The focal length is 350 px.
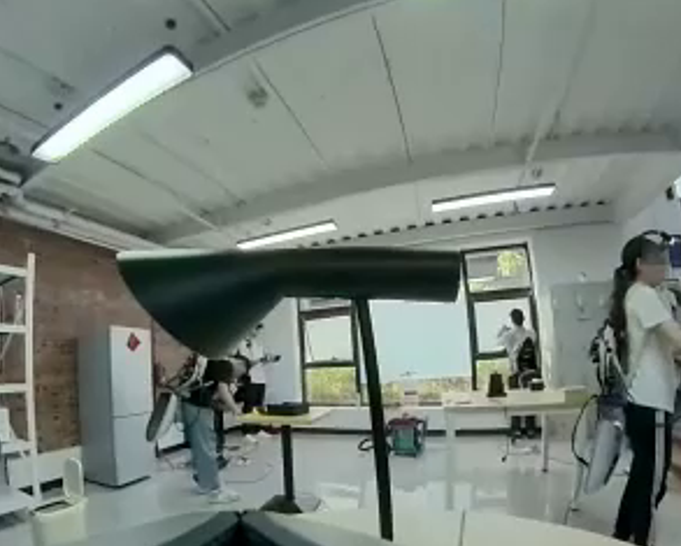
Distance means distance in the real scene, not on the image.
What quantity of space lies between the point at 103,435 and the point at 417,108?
3.42m

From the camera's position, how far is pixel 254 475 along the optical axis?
2.70 metres

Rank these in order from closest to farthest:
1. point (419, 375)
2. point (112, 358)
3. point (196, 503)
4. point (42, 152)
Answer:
point (42, 152)
point (196, 503)
point (112, 358)
point (419, 375)

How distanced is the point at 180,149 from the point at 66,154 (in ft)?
3.07

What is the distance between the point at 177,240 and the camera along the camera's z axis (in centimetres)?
372.3

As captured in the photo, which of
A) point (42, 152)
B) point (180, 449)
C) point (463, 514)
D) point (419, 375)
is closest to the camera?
point (463, 514)

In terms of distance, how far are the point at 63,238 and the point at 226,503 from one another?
2.76 metres

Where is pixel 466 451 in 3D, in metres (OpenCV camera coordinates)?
(1.377, 1.771, 3.386)

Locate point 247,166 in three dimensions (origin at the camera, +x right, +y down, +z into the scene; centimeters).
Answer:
(-73.9, -91.2, 287.6)

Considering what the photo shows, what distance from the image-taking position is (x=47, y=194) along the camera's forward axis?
8.160ft

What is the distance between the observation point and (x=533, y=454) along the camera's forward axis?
3112mm

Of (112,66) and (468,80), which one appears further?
(468,80)

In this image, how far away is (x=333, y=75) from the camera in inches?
81.59

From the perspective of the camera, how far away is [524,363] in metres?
3.78

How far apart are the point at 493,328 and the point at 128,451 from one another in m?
4.30

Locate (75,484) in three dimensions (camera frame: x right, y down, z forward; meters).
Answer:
(-1.201, 0.969, 1.126)

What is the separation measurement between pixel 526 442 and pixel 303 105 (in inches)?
152.06

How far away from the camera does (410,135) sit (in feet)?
9.09

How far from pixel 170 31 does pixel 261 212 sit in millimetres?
2043

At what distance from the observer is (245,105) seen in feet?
7.18

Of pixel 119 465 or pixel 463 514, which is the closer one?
pixel 463 514

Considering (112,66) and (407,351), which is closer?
(112,66)

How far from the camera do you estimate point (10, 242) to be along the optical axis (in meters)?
2.09
